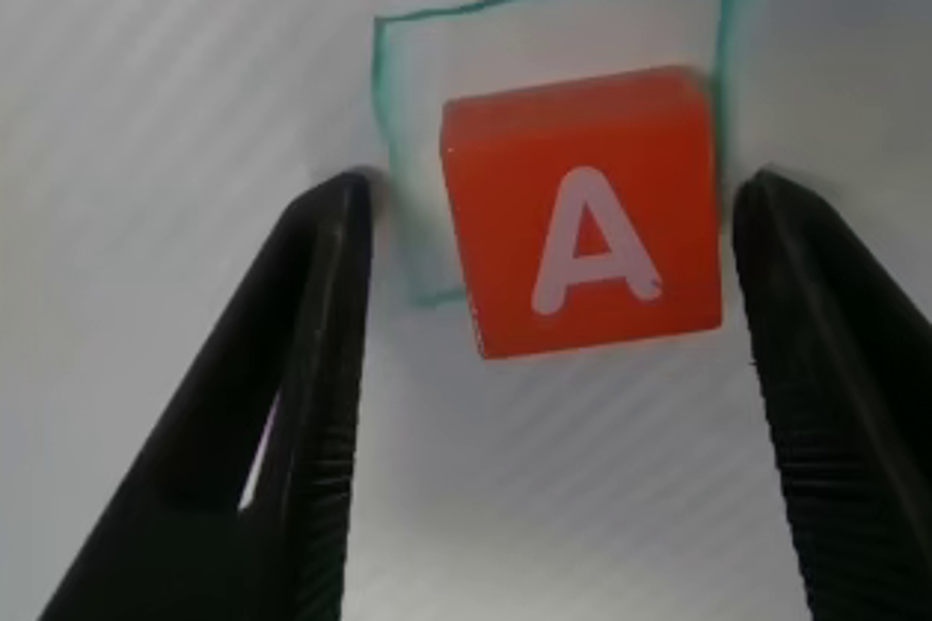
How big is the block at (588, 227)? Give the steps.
Physical size ≈ 3.1 cm
Edges: (568, 80), (604, 342)
Size in the image = sqrt((604 - 568)^2 + (342 - 80)^2) = 264 px
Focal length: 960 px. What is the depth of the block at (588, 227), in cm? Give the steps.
Distance from the camera = focal length * physical size / size in the image = 960 * 3.1 / 264 = 11.3 cm
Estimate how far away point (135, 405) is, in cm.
13.8
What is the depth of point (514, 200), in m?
0.107
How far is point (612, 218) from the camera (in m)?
0.108
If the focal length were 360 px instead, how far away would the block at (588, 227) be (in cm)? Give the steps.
Distance from the camera = focal length * physical size / size in the image = 360 * 3.1 / 264 = 4.2 cm
